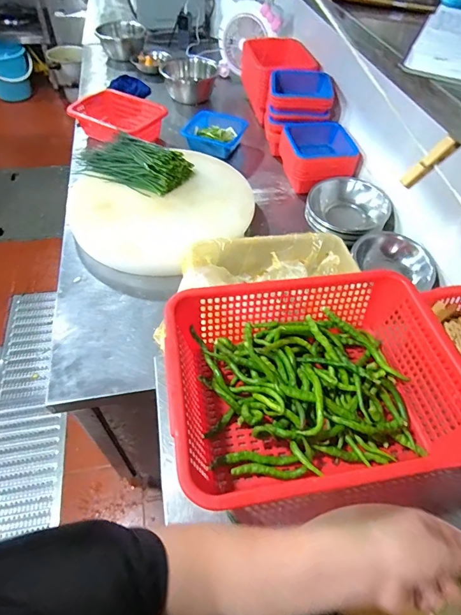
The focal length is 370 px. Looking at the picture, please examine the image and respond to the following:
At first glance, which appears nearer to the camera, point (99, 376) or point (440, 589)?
point (440, 589)

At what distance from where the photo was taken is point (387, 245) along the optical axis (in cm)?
80.7

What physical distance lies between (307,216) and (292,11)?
953 millimetres

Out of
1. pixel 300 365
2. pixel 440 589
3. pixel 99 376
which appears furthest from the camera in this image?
pixel 99 376

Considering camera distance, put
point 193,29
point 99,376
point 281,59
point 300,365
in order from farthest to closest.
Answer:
point 193,29, point 281,59, point 99,376, point 300,365

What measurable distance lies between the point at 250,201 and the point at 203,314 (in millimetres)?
465

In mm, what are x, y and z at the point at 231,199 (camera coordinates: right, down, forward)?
(4, -276, 942)

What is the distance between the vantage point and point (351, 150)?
1026mm

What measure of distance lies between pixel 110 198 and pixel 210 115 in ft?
1.656

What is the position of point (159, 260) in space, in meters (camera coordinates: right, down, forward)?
(-0.173, -0.115, 0.899)

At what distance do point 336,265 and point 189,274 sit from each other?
0.980 feet

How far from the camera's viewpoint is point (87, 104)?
126.2cm

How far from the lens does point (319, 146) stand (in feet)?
3.591

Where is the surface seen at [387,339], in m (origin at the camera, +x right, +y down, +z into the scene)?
(0.264, 0.054, 0.618)

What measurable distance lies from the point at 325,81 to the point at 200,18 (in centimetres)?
104.0

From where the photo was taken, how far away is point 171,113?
1478mm

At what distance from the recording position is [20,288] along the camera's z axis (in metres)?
1.949

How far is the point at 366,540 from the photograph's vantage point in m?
0.297

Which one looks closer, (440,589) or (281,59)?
(440,589)

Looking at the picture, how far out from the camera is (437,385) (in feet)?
1.731

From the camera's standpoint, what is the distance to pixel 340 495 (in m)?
0.491

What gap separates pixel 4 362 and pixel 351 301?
159.7 cm

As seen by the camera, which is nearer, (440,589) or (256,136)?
(440,589)
